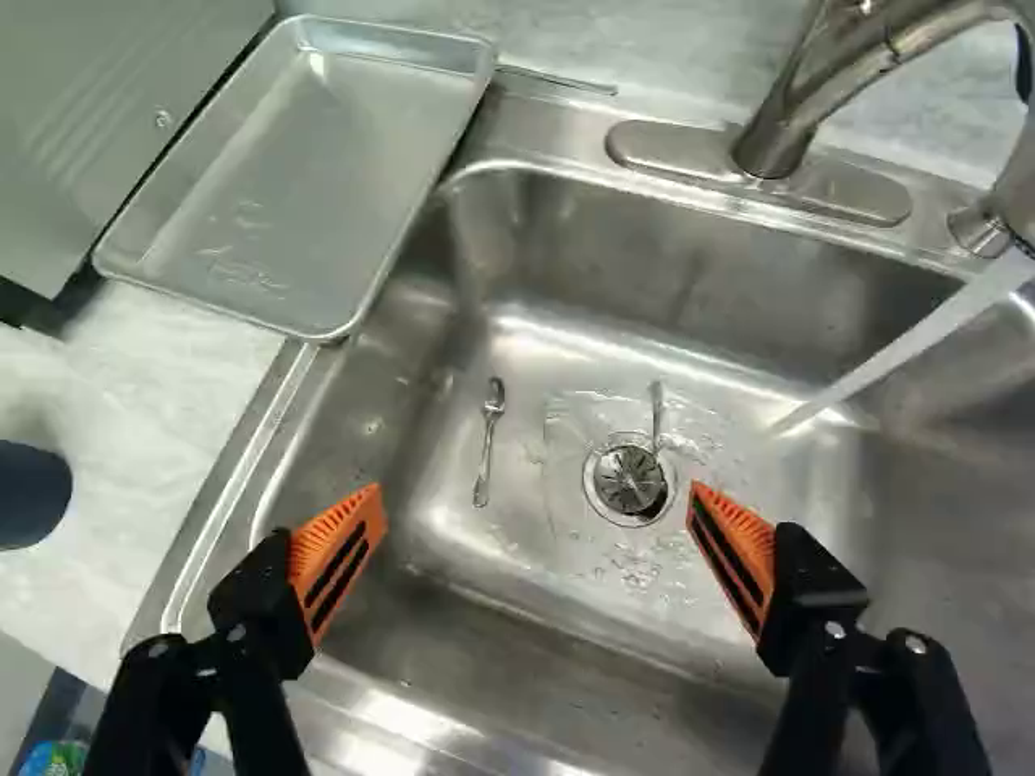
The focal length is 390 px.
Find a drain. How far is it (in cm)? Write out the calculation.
Position in the image: (626, 477)
Endpoints: (602, 450), (656, 519)
Apparent size = sqrt((656 - 602)^2 + (519 - 450)^2) = 88 px
Actual size: about 10.1 cm
Depth = focal length * actual size / apparent size = 390 * 10.1 / 88 = 44.8 cm
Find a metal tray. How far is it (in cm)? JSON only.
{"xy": [270, 219], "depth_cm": 31.7}
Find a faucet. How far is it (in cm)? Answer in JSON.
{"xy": [853, 41], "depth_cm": 19.9}
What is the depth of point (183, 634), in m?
0.231
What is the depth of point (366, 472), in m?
0.342
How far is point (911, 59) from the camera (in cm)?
17.8
